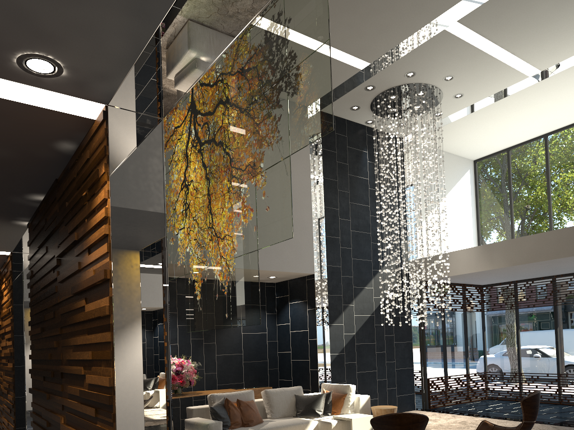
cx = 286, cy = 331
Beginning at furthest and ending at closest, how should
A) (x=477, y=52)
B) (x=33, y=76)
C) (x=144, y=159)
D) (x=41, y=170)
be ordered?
(x=477, y=52) → (x=41, y=170) → (x=144, y=159) → (x=33, y=76)

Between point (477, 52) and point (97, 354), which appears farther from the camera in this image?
point (477, 52)

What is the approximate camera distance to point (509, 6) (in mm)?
6501

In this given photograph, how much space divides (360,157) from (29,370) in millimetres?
7522

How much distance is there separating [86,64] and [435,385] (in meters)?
9.71

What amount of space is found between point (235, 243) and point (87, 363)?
5.12ft

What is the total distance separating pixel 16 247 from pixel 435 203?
6.60 meters

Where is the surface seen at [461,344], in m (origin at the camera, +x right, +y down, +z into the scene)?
(4.10, 0.31, 11.39)

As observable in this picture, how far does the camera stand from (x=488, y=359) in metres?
11.8

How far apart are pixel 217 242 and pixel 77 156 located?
1.40 metres

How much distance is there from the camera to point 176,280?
8.71m

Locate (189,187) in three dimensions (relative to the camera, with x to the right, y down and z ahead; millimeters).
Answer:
(-941, -1378, 4648)

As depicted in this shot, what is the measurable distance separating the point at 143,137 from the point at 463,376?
10.2m

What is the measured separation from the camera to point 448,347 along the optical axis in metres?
11.1

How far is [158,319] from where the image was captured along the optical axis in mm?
2663

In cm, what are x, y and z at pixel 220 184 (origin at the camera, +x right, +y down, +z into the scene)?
(-57, -125, 413)

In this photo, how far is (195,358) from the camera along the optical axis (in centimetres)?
886

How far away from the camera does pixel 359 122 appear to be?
32.0 ft

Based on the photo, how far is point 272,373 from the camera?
9825mm

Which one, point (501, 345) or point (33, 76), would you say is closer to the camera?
point (33, 76)

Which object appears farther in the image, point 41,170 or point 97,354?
point 41,170

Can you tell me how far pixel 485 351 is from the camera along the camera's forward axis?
11860mm

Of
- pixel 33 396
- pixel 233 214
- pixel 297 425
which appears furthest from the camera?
pixel 297 425
